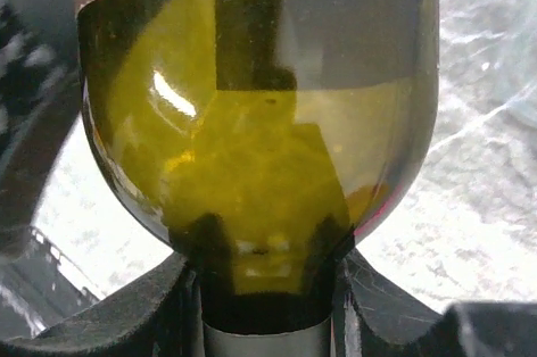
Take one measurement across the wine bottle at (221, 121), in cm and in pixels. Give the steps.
Actual span ~ 7.7 cm
Edges: (84, 121), (432, 121)
Span in pixels = 432 - 84 = 348 px
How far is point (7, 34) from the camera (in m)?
0.15
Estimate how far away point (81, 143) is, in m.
0.46
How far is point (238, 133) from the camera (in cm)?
9.2
